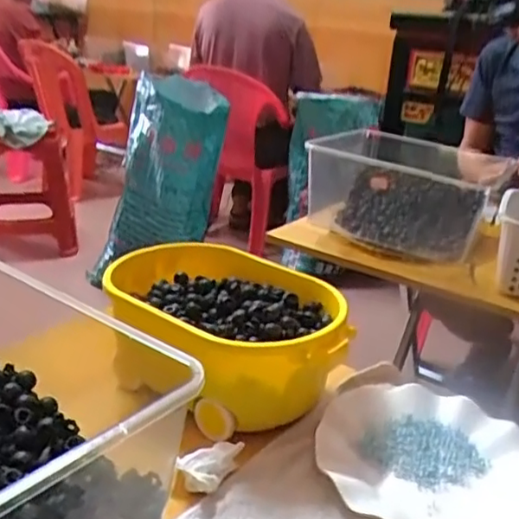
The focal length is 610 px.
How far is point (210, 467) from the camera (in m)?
0.472
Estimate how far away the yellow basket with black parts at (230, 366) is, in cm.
59.0
